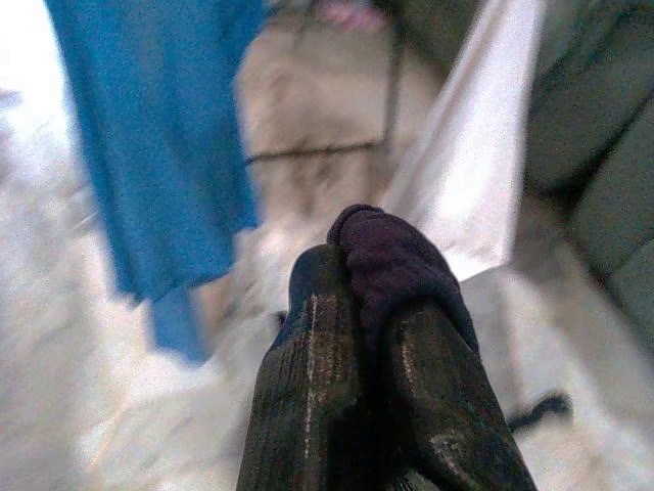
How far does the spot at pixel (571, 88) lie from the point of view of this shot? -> about 35.4 inches
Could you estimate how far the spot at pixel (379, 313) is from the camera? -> about 2.6 inches
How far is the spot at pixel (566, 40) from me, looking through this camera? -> about 34.0 inches
